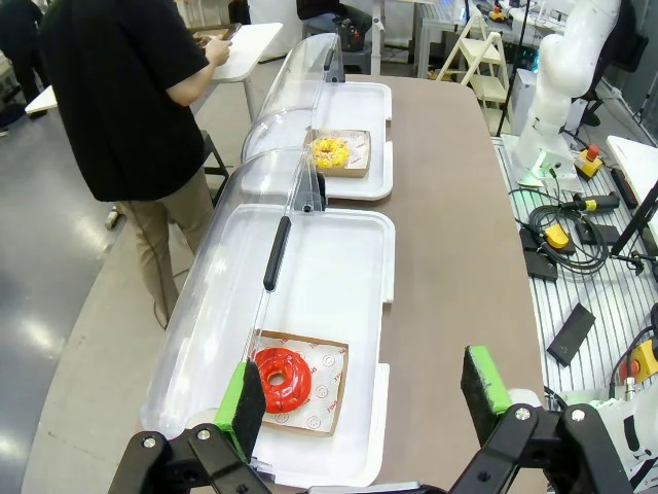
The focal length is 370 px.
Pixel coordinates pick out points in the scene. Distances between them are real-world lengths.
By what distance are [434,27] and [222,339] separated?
2142mm

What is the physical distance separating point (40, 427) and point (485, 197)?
6.353 ft

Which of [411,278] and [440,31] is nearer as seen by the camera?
[411,278]

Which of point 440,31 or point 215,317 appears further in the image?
point 440,31

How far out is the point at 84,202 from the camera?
2.053 meters

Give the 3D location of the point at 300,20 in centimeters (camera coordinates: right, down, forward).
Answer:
(-23.2, -194.6, 270.9)

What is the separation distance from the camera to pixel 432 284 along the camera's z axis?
0.592 meters

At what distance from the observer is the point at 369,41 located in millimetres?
2417

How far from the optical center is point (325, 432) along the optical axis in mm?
440

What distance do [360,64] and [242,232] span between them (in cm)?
239.7

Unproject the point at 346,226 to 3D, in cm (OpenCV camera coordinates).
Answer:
(3.3, -4.4, 65.5)

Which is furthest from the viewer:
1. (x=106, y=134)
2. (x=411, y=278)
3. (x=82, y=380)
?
(x=82, y=380)

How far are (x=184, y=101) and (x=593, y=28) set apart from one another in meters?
0.942

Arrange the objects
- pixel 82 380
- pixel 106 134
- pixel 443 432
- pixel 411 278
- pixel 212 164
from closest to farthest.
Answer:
pixel 443 432 < pixel 411 278 < pixel 106 134 < pixel 82 380 < pixel 212 164

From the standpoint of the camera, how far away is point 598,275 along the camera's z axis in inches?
29.30

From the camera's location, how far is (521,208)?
2.917 feet

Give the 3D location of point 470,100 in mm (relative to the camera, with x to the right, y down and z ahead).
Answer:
(404, -431, 949)

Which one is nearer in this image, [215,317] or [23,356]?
[215,317]

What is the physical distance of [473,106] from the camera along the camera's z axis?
93.1 centimetres

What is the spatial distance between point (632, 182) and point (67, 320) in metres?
2.411

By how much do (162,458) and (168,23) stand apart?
750mm

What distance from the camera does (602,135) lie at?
237.1 cm

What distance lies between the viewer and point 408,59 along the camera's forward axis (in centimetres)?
281.9
